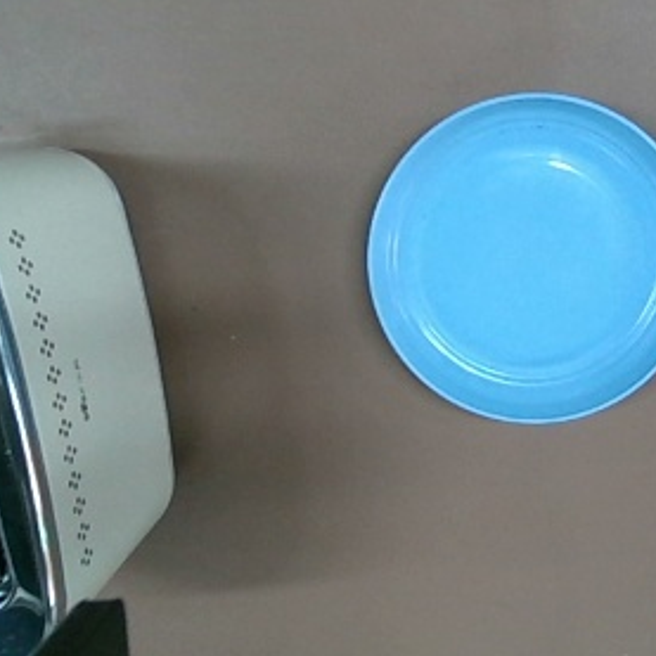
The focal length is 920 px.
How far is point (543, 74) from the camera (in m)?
0.55
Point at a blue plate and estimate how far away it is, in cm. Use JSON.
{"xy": [534, 245], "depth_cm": 55.8}
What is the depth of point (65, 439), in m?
0.43
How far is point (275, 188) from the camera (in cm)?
56.3
